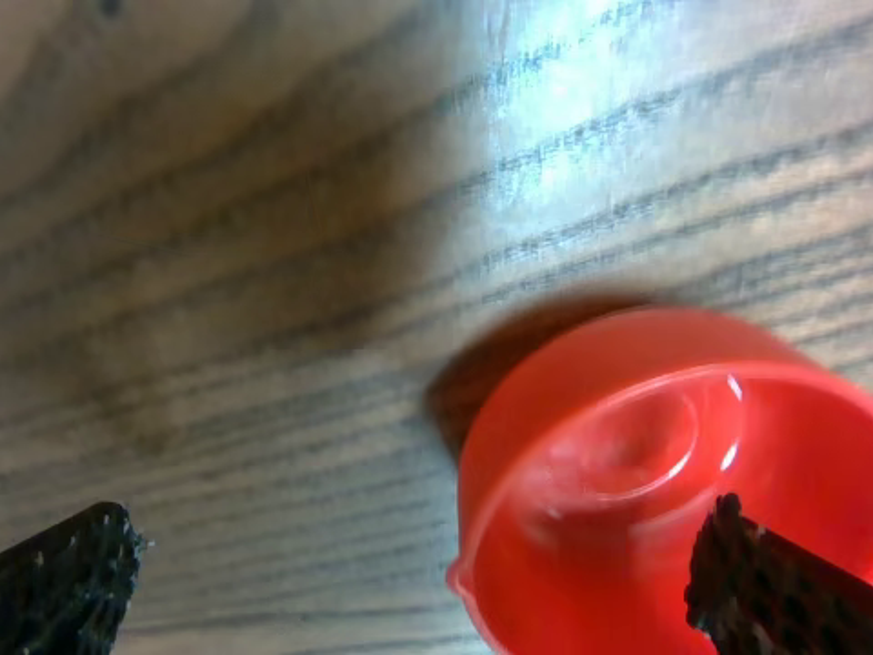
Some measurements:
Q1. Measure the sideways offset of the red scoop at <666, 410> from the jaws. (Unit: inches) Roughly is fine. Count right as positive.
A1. 2

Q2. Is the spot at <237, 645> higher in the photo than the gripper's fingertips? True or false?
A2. False.

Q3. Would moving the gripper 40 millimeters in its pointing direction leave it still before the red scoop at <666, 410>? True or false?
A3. False.

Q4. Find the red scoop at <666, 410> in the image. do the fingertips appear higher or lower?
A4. Lower.

